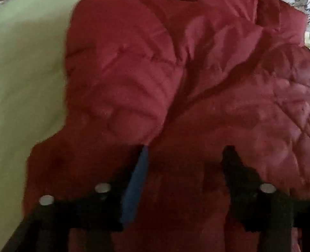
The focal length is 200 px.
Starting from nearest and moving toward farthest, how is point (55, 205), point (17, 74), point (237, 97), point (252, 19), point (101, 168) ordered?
point (55, 205), point (101, 168), point (237, 97), point (17, 74), point (252, 19)

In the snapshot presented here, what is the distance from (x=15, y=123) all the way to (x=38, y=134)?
33 millimetres

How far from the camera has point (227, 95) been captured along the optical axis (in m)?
0.146

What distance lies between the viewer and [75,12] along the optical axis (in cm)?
17.2

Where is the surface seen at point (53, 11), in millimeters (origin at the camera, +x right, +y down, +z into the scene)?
(-159, -161, 232)

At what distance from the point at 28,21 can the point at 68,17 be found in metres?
0.066

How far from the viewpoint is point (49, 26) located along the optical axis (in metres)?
0.224

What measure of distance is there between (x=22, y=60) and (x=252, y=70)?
0.263 m

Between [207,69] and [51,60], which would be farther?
[51,60]

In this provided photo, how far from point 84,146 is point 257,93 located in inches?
5.53

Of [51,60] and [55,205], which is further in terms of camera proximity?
[51,60]

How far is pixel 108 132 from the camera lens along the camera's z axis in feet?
0.426

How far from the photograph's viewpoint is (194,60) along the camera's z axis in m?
0.158

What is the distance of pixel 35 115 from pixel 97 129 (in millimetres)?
100

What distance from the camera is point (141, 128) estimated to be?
134mm

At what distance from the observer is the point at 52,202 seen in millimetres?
74

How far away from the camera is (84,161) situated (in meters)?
0.121

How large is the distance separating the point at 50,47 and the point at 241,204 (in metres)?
0.256

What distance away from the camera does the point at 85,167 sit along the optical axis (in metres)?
0.119

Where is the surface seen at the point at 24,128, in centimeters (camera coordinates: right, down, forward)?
(-13.5, 0.8, 17.1)

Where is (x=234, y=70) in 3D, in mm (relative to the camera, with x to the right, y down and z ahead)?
(68, -48, 157)

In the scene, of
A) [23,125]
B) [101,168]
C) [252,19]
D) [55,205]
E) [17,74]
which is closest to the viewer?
[55,205]

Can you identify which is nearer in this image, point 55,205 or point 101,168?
point 55,205
